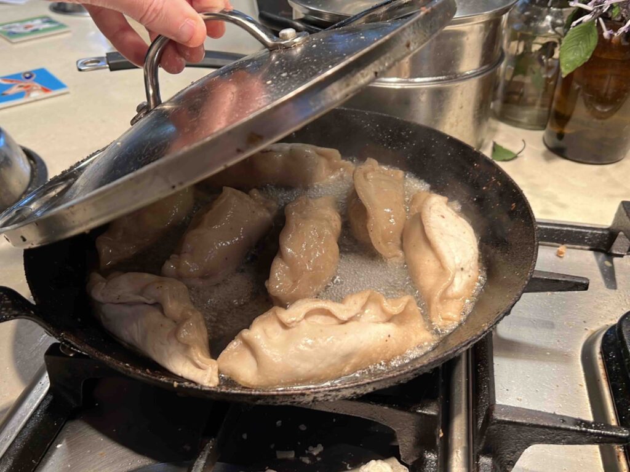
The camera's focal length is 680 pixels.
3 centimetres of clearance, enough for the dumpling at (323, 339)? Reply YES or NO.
NO
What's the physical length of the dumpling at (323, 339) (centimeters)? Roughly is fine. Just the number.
10
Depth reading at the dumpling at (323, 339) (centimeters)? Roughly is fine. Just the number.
34
